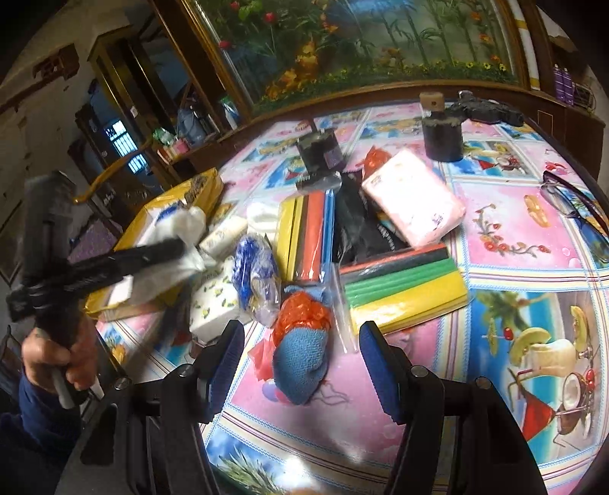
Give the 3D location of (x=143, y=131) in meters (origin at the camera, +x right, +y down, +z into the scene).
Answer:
(-1.524, -1.278, 1.612)

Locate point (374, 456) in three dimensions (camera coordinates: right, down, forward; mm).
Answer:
(42, 109, 93)

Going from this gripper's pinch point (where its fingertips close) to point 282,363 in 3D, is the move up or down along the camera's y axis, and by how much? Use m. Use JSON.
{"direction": "down", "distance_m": 0.022}

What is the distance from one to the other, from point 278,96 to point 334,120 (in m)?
1.002

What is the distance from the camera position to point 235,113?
1.407 metres

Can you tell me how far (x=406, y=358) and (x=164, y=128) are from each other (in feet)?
8.407

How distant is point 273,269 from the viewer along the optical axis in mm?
174

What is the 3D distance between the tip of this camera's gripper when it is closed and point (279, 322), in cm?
2.5

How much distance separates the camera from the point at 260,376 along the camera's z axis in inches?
6.06

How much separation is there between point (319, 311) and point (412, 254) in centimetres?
7.6

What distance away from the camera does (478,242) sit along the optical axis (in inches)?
6.23

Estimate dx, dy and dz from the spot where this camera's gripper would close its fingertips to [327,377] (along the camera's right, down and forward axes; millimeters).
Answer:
(16, 38, 10)

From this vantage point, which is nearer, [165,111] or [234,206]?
[234,206]

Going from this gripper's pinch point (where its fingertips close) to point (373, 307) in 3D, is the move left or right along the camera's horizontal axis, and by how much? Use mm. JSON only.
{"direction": "right", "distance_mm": 46}

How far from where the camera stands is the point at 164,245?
0.177 m

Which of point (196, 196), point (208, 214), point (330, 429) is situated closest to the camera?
point (330, 429)

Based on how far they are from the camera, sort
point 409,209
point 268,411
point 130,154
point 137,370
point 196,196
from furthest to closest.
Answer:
1. point 130,154
2. point 196,196
3. point 137,370
4. point 409,209
5. point 268,411

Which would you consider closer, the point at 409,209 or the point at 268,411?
the point at 268,411

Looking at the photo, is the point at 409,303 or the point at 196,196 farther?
the point at 196,196

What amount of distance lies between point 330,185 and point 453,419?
20.2cm

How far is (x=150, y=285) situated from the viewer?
17.4 centimetres

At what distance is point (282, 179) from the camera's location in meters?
0.381

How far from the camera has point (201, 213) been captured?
0.211 m

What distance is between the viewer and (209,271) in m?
0.228

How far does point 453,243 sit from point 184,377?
0.681ft

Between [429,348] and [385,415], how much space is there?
5.0 cm

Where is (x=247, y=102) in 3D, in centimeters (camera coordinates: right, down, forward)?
(-37.6, -112.7, 133.5)
